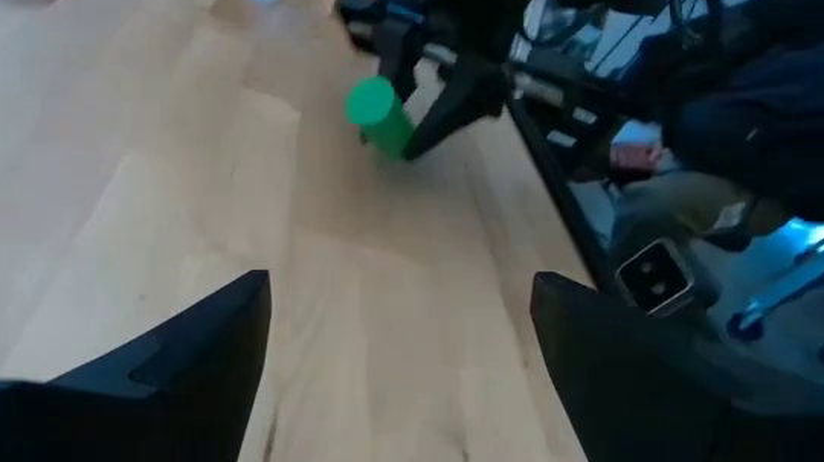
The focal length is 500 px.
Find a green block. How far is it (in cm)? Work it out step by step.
Pixel: (376, 112)
Edges: (356, 87), (407, 142)
Span in the image = √((407 - 356)² + (142 - 87)²) = 75 px
Physical span ≈ 4.7 cm
Distance from the camera = focal length · physical span / span in the image = 500 · 4.7 / 75 = 31.3 cm
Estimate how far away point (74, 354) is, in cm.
17.9
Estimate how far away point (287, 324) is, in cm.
22.5
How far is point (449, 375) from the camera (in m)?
0.241
